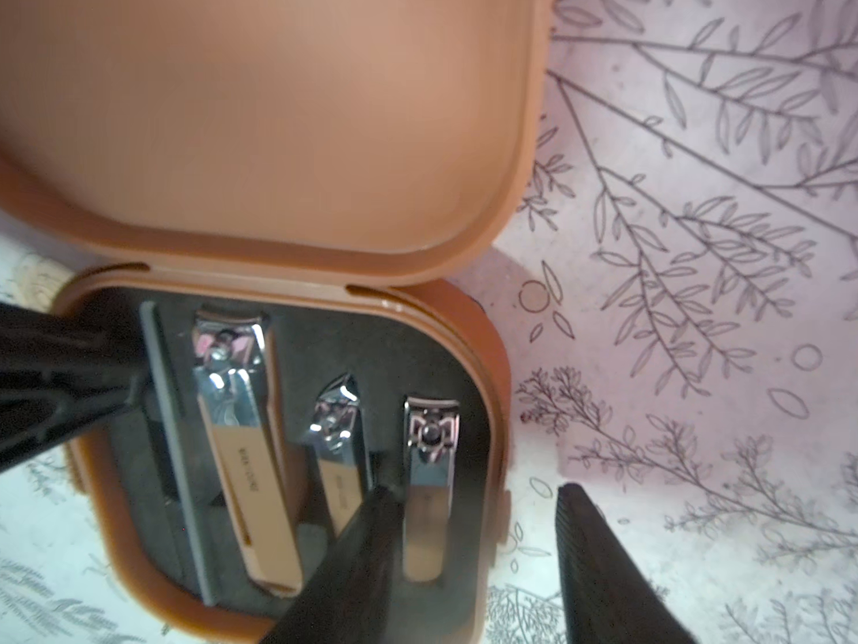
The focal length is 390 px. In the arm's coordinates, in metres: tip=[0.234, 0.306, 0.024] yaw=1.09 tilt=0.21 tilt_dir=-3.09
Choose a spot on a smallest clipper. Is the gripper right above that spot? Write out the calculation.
Smallest clipper: pixel (429, 474)
Spot straight below the gripper: (476, 508)
Gap right in the image ≈ -0.010 m
Gap up in the image ≈ 0.009 m
Image right, in the arm's axes = (cos(yaw), sin(yaw)) = (cos(1.09), sin(1.09)) = (0.462, 0.887)
Image up, in the arm's axes = (-sin(yaw), cos(yaw)) = (-0.887, 0.462)
Move = gap right * image right + gap up * image up = -0.010 * (0.462, 0.887) + 0.009 * (-0.887, 0.462) = (-0.013, -0.005) m
Goal = tip + move = (0.234, 0.306) + (-0.013, -0.005) = (0.221, 0.301) m
Distance to move = sqrt((-0.013)^2 + (-0.005)^2) = 0.014 m
Lined up (within 0.02 m)? 0.014 < 0.02, so yes
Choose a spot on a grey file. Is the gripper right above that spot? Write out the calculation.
Grey file: pixel (177, 460)
Spot straight below the gripper: (476, 508)
Gap right in the image ≈ -0.078 m
Gap up in the image ≈ 0.007 m
Image right, in the arm's axes = (cos(yaw), sin(yaw)) = (cos(1.09), sin(1.09)) = (0.462, 0.887)
Image up, in the arm's axes = (-sin(yaw), cos(yaw)) = (-0.887, 0.462)
Move = gap right * image right + gap up * image up = -0.078 * (0.462, 0.887) + 0.007 * (-0.887, 0.462) = (-0.042, -0.066) m
Goal = tip + move = (0.234, 0.306) + (-0.042, -0.066) = (0.192, 0.240) m
Distance to move = sqrt((-0.042)^2 + (-0.066)^2) = 0.078 m
Lined up (within 0.02 m)? 0.078 >= 0.02, so no
